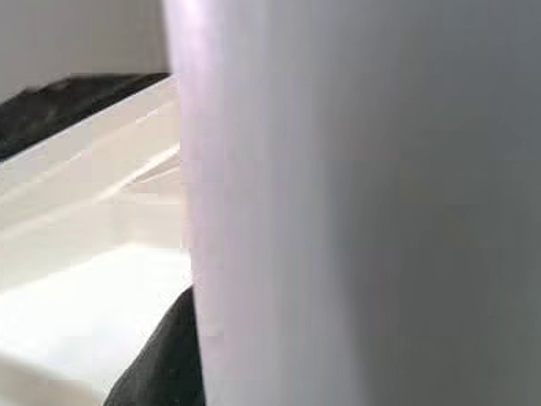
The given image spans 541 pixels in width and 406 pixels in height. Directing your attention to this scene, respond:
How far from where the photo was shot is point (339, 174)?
0.160ft

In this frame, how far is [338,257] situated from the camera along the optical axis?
51mm

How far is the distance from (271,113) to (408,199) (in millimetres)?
14

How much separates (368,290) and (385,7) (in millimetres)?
25

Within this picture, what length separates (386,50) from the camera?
45 mm

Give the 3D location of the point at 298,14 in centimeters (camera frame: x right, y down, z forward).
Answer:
(0.2, -1.5, 4.3)

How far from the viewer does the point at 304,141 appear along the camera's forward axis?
0.048 m

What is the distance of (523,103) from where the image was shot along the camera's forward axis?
45 mm

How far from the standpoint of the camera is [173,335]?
0.069 metres

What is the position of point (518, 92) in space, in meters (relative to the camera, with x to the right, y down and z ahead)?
(0.021, -0.009, 0.045)

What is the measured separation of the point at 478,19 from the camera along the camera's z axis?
4.3 cm

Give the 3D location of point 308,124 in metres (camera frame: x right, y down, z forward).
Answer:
(0.003, -0.007, 0.048)

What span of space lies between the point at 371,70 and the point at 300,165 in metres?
0.010

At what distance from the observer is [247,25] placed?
43 mm

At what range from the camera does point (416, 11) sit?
43 millimetres
